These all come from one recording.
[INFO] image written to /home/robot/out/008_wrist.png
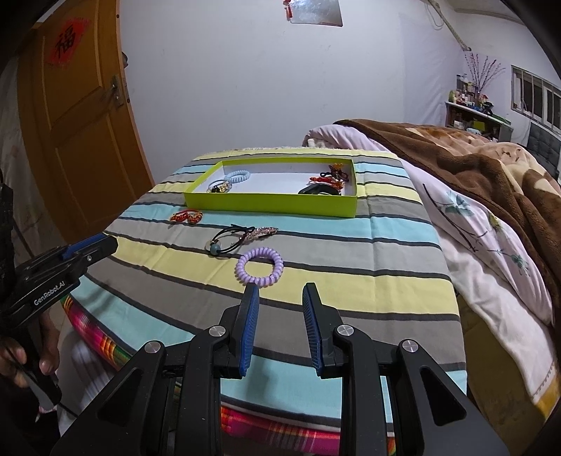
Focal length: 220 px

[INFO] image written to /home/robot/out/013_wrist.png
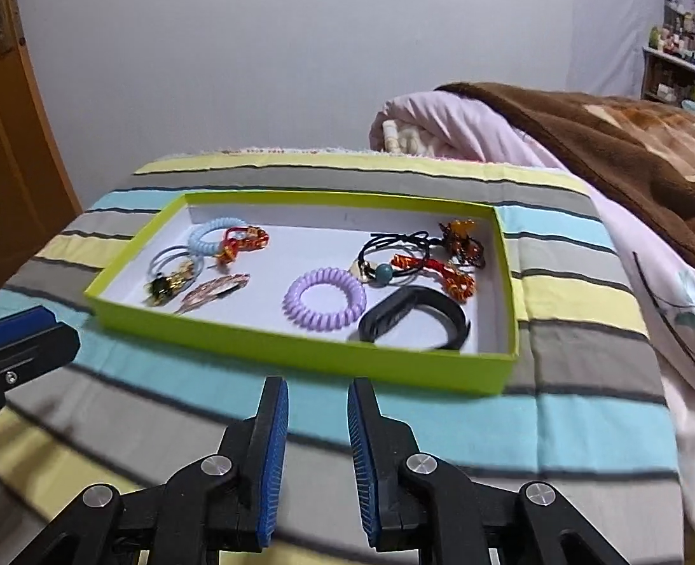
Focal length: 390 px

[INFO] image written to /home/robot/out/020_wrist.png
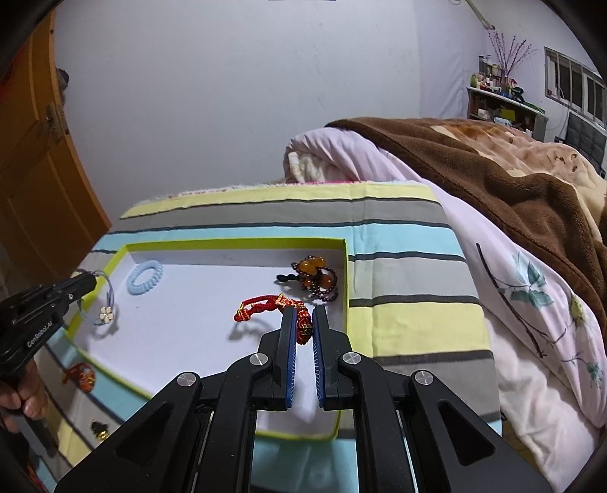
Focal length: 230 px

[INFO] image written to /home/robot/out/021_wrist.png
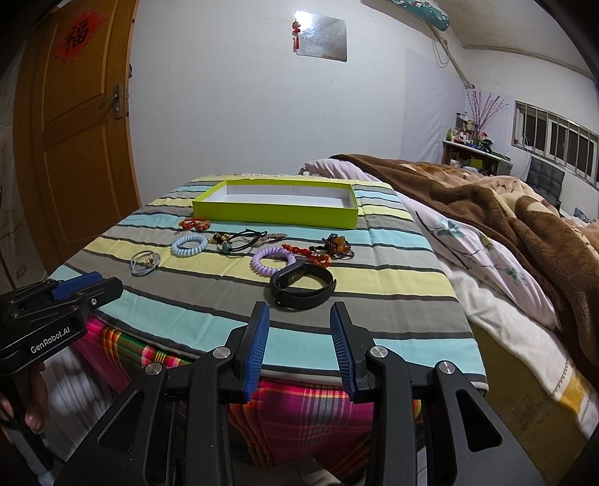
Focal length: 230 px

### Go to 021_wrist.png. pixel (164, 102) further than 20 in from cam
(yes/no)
Yes.

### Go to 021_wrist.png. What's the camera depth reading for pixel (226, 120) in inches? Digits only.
48.6

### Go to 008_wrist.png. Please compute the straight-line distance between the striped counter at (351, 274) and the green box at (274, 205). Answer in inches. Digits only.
5.9

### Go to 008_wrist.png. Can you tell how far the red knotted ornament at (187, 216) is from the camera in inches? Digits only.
13.1

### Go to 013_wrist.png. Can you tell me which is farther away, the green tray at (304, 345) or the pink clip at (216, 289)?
pink clip

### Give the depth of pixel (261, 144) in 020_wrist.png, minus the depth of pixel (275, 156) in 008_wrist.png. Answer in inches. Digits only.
25.5

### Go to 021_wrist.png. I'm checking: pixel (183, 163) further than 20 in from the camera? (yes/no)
Yes.

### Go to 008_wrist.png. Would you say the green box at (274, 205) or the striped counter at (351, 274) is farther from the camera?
green box

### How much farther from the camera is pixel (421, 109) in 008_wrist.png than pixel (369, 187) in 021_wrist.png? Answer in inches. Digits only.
35.7

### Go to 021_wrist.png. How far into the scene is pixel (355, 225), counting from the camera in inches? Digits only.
13.8

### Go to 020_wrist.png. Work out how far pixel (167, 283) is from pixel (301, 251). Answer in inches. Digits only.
6.0

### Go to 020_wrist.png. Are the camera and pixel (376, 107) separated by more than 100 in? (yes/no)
No.

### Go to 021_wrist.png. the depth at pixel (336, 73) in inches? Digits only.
50.0

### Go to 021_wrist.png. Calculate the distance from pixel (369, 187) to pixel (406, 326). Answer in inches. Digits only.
17.2

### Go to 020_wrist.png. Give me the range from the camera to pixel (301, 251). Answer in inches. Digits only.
8.2

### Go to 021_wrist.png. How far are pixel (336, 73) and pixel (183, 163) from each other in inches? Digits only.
48.7

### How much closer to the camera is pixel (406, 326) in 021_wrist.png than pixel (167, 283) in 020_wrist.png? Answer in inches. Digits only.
1.6

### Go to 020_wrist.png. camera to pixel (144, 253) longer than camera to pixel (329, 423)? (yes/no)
Yes.

